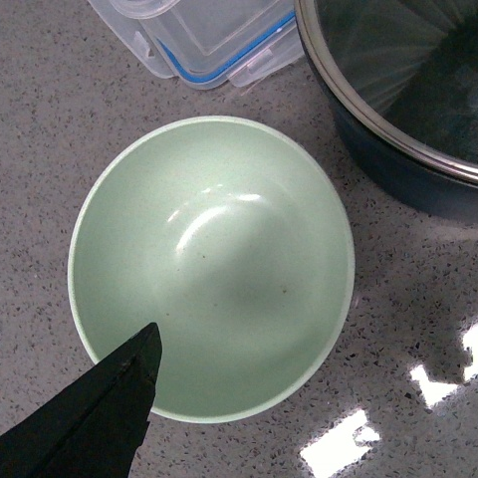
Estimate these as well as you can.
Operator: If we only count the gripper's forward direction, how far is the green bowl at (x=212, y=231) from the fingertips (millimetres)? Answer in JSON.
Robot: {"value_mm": 129}
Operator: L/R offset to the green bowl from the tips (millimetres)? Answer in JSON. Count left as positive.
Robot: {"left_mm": 49}
